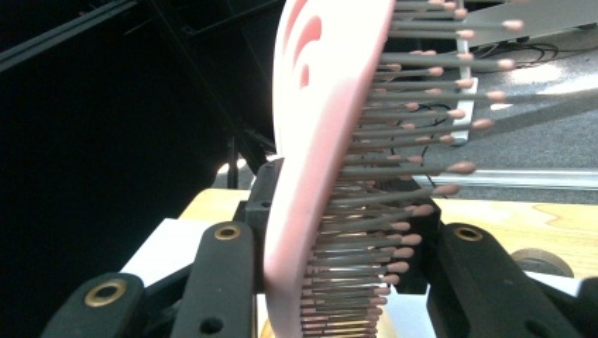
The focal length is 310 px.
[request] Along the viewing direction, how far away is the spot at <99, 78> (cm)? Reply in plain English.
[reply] In camera coordinates, the spot at <99, 78> has a depth of 104.7 centimeters.
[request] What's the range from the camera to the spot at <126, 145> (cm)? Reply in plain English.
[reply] In camera coordinates, the spot at <126, 145> has a depth of 113.4 centimeters.
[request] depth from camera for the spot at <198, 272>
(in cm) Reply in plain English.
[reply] From where the picture was taken, the spot at <198, 272> is about 6.1 centimeters away.
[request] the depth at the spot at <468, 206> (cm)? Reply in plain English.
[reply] The spot at <468, 206> lies at roughly 36.0 centimeters from the camera.
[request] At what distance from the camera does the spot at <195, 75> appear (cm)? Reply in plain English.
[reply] The range from the camera to the spot at <195, 75> is 128.0 centimeters.
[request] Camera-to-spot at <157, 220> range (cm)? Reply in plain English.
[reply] In camera coordinates, the spot at <157, 220> has a depth of 126.4 centimeters.
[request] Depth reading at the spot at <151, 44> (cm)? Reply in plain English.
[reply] Seen from the camera, the spot at <151, 44> lies at a depth of 118.6 centimeters.
